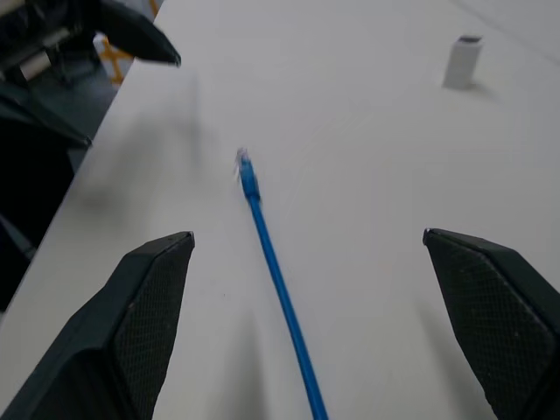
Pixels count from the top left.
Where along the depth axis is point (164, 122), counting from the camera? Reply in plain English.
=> It's about 10.5in away.
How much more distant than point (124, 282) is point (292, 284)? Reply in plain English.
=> My estimate is 3.7in.
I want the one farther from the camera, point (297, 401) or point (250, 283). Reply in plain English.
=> Point (250, 283) sits farther back.
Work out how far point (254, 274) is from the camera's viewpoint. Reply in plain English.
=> I'd estimate 6.6in.
